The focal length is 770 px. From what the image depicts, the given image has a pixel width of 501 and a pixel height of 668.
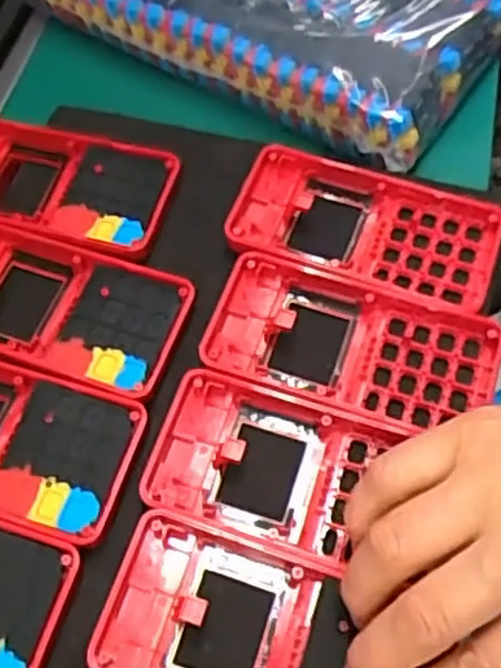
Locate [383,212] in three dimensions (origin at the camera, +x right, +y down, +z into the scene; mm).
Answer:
(65, -59, 377)

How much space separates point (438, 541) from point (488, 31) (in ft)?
1.05

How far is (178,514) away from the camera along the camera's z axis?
0.981 feet

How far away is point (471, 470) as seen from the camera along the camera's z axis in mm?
247

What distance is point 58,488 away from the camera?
1.018 feet

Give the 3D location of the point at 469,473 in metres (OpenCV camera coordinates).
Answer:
(0.069, 0.044, 0.247)

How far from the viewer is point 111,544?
0.30m

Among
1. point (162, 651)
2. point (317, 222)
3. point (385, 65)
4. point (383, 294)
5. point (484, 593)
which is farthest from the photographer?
point (385, 65)

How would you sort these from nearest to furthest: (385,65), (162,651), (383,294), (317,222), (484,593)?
(484,593) < (162,651) < (383,294) < (317,222) < (385,65)

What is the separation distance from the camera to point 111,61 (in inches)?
19.94

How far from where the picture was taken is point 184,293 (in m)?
0.35

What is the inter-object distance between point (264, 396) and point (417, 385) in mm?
67

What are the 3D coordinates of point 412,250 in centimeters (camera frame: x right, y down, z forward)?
(7.6, -3.9, 36.5)

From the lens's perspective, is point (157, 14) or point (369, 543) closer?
point (369, 543)

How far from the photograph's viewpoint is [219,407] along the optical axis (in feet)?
1.08

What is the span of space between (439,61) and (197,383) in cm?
22.9

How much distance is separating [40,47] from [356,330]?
0.32 meters

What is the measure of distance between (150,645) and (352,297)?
168 millimetres

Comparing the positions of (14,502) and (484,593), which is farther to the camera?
(14,502)

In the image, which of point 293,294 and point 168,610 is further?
point 293,294

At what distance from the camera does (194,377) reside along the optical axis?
32.5 cm

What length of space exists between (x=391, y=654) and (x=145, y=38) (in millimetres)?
375

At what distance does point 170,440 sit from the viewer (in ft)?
1.06
